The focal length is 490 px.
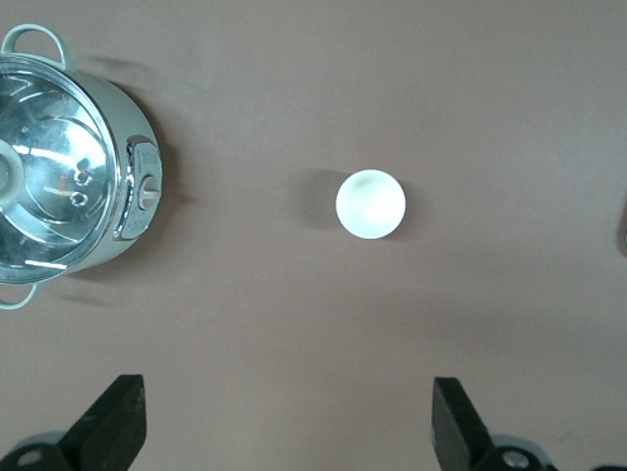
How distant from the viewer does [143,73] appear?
62.1 cm

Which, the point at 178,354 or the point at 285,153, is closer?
the point at 285,153

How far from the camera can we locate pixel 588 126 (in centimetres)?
59.7

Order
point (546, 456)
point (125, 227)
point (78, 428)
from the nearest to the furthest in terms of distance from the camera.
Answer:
point (78, 428)
point (125, 227)
point (546, 456)

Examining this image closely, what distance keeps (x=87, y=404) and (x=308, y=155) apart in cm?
46.4

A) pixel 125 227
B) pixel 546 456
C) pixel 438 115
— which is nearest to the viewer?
pixel 125 227

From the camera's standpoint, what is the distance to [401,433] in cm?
67.0

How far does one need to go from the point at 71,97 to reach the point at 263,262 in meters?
0.297

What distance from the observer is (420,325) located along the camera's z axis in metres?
0.647

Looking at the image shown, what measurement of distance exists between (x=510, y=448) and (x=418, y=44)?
0.567 meters

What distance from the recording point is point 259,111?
62.0 cm

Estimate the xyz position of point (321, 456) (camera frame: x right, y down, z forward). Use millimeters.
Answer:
(11, 304, 681)

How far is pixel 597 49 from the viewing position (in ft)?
1.915

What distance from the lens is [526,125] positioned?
60.2 centimetres

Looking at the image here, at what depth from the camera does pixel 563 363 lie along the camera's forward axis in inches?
25.26

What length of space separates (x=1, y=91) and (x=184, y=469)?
21.17 inches

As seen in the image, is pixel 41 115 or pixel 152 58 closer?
pixel 41 115

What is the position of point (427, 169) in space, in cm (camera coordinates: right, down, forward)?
(14.5, -8.4, 61.8)

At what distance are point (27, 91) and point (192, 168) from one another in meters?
0.202

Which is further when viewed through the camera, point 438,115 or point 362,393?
point 362,393

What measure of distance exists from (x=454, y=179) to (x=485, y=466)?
1.779 ft

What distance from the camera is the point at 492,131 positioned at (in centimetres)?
60.6

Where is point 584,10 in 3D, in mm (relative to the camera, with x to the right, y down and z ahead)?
(331, -274, 579)
